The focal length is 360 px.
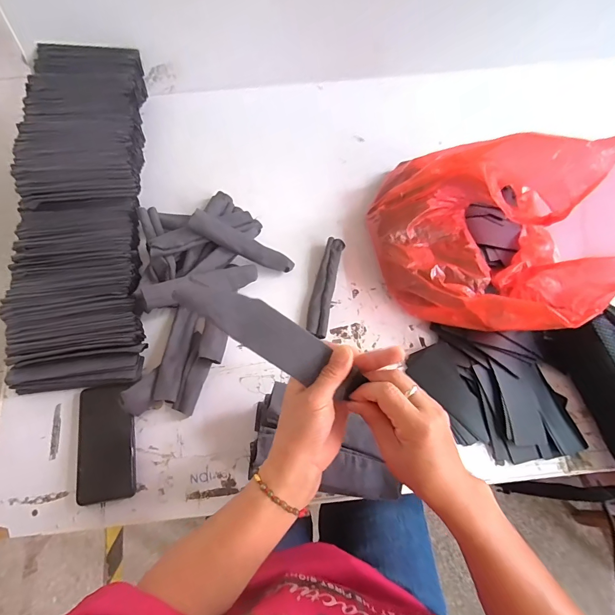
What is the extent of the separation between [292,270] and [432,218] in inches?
9.85

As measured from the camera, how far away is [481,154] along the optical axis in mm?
636

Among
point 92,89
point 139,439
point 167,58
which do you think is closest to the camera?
point 139,439

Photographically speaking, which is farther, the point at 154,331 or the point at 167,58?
the point at 167,58

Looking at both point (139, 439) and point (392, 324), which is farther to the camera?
point (392, 324)

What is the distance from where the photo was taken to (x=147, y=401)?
49.3 cm

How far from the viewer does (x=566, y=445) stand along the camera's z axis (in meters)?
0.56

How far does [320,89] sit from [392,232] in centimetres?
44.8

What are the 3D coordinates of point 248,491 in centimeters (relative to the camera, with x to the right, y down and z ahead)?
(-5.5, 17.0, 31.2)

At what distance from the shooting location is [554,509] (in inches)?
49.93

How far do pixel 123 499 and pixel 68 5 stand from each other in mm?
878

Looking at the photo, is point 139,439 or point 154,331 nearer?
point 139,439

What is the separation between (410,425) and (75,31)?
3.047ft

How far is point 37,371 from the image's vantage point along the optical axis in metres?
0.48

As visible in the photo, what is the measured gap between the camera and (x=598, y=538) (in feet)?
3.98

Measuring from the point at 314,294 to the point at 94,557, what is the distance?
1135 millimetres

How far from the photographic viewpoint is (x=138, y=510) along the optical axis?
0.44 metres

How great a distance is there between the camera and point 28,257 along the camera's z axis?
1.825 ft

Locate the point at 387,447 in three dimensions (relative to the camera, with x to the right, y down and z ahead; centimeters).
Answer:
(7.0, 12.8, 32.6)

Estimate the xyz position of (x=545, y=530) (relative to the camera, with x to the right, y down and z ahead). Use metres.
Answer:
(0.796, 0.759, 1.254)

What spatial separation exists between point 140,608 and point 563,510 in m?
1.48

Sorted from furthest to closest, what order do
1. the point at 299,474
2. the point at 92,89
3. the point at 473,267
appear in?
the point at 92,89 → the point at 473,267 → the point at 299,474

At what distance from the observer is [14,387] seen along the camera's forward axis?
0.48 metres
